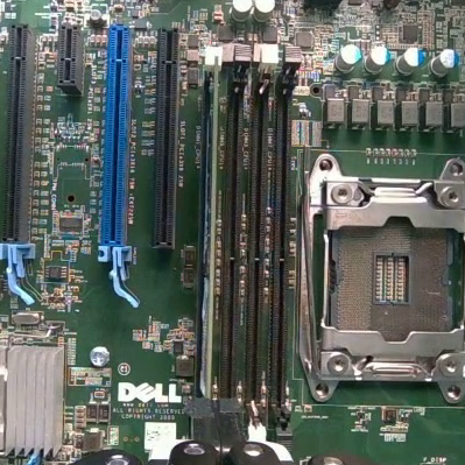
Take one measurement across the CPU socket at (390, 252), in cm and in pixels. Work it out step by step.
True size ≈ 8.3 cm
Edges: (390, 379), (391, 179)
Size in the image = √((391 - 390)² + (379 - 179)²) = 200 px
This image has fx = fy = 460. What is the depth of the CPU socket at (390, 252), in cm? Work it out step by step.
Depth = focal length × true size / size in the image = 460 × 8.3 / 200 = 19.1 cm
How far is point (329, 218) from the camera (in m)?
0.187
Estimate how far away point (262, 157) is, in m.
0.193
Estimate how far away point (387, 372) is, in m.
0.188
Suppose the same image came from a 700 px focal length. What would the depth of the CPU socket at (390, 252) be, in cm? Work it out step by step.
Depth = focal length × true size / size in the image = 700 × 8.3 / 200 = 29.1 cm
